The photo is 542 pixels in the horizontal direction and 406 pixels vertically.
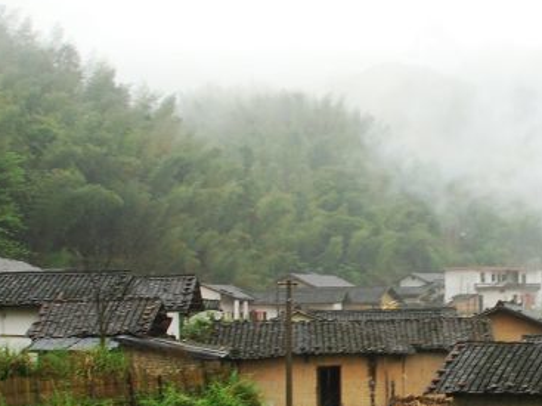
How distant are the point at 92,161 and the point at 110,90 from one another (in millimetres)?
16348

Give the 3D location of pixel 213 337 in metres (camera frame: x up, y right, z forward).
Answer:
(-4.11, -1.73, 33.25)

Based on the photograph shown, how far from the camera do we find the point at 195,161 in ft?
235

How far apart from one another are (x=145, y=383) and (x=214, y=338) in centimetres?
993

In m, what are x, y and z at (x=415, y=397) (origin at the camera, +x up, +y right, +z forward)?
(-5.48, 4.05, 29.95)

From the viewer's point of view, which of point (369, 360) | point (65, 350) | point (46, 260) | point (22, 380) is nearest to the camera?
point (22, 380)

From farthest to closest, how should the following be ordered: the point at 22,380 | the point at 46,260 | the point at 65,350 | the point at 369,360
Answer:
the point at 46,260 → the point at 369,360 → the point at 65,350 → the point at 22,380

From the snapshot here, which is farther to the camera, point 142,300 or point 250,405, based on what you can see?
point 142,300

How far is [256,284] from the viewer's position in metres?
72.4

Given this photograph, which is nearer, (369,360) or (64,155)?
(369,360)

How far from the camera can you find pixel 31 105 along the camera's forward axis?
218ft

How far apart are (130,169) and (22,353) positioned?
1448 inches

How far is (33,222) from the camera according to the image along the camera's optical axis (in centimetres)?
5484

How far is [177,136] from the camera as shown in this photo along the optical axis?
75.5 metres

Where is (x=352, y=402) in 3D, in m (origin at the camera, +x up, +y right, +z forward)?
(-5.99, 2.43, 32.19)

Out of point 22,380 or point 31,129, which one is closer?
point 22,380

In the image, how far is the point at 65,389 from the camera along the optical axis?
21.7 meters

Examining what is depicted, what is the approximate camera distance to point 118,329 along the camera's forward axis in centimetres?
2931

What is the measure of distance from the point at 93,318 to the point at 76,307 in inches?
31.4

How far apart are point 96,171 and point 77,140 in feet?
7.51

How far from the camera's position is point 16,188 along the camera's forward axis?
52805 millimetres

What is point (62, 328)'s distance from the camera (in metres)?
29.5

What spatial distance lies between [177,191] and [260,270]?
43.9 feet
